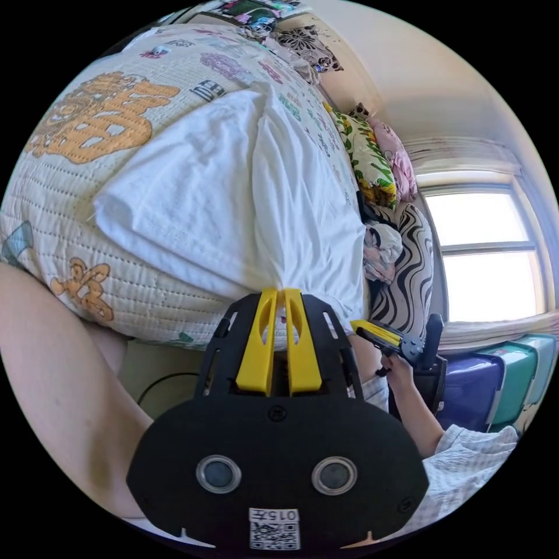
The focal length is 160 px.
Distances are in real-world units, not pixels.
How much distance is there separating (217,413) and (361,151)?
1.324 m

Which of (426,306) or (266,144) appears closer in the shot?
(266,144)

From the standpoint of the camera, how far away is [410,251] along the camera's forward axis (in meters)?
0.639

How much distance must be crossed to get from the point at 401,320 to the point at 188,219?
69.3 cm

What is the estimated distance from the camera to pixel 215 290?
0.126 m

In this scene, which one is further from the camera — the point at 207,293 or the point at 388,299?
the point at 388,299

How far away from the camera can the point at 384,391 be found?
0.954 ft

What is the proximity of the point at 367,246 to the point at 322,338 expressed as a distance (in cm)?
67.2

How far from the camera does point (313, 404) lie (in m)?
0.048

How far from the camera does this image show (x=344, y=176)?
531 millimetres

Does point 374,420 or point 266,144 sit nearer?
point 374,420

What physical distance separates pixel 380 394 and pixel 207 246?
0.438 meters

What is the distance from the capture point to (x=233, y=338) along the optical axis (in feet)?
0.263

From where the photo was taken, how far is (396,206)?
40.86 inches

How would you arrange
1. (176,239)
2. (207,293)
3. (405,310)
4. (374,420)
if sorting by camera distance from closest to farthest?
1. (374,420)
2. (176,239)
3. (207,293)
4. (405,310)

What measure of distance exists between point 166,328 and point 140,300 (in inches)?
1.46

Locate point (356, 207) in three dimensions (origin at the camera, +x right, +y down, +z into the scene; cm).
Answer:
(32.1, -33.5, 61.0)

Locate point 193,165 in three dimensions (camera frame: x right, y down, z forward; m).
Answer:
(-0.073, -0.100, 0.103)

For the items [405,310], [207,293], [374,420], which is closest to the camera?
[374,420]

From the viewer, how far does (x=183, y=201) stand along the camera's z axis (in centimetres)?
9.8

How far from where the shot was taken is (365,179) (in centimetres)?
80.8

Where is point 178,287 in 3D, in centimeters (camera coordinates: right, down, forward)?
(-7.6, 0.1, 10.7)

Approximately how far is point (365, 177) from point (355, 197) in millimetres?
344
